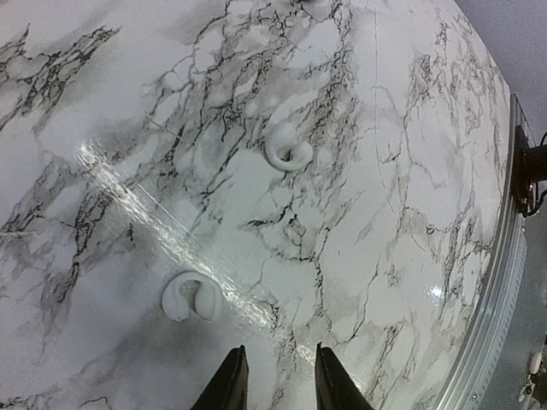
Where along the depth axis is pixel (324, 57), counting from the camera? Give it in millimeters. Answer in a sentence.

Pixel (324, 57) has a depth from the camera of 186 mm.

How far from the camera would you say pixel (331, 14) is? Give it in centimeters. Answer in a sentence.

In camera coordinates, pixel (331, 14) has a depth of 19.8 cm.

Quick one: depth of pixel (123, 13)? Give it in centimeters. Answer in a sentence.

The estimated depth of pixel (123, 13) from the camera is 12.4 cm.

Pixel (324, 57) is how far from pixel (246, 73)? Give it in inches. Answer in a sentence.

The distance of pixel (246, 73) from pixel (324, 57) is about 2.6 in.

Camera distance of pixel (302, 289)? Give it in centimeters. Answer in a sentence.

The z-distance from the camera to pixel (302, 289) is 15.6 cm.

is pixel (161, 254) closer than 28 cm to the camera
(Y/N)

Y

